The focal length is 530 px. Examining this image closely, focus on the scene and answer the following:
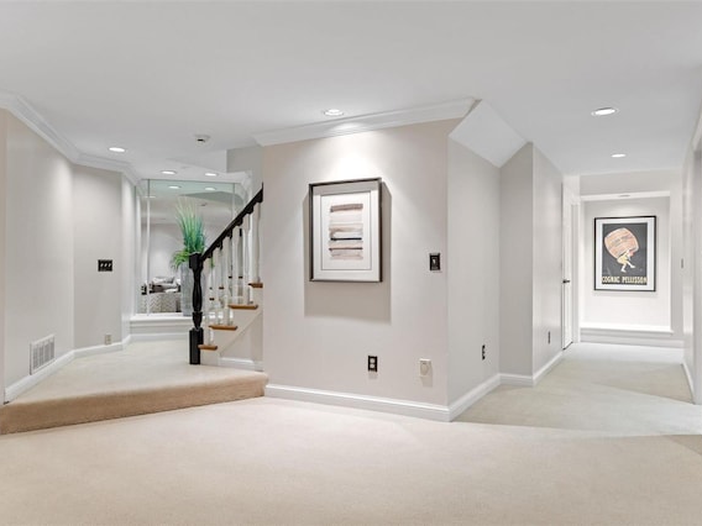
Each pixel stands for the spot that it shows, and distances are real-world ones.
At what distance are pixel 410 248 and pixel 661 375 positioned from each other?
139 inches

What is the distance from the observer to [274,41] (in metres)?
2.76

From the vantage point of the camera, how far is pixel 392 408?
13.5 feet

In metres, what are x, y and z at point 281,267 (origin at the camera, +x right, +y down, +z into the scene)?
(-0.62, 0.04, 4.69)

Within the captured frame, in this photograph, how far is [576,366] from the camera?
245 inches

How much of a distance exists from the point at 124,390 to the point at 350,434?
185cm

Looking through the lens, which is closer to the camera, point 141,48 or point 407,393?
point 141,48

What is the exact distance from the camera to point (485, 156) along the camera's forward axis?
15.6 ft

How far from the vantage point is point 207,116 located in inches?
164

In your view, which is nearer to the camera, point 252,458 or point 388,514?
point 388,514

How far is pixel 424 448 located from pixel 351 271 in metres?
1.55

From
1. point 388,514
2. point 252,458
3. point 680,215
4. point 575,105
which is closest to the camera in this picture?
point 388,514

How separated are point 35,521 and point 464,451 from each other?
2.34m

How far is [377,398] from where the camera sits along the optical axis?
13.8 feet

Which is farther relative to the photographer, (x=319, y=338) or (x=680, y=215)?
(x=680, y=215)

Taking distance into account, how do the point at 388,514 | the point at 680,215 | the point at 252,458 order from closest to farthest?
the point at 388,514, the point at 252,458, the point at 680,215

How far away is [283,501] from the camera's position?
2595 millimetres

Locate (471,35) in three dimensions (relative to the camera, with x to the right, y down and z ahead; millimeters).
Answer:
(616, -1166, 2683)

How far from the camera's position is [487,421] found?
3960 millimetres

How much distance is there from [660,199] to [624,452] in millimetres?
6315

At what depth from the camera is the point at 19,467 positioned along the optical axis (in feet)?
10.1

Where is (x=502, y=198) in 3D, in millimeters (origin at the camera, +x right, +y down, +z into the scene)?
(1546, -662, 5352)

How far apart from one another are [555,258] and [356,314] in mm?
3135
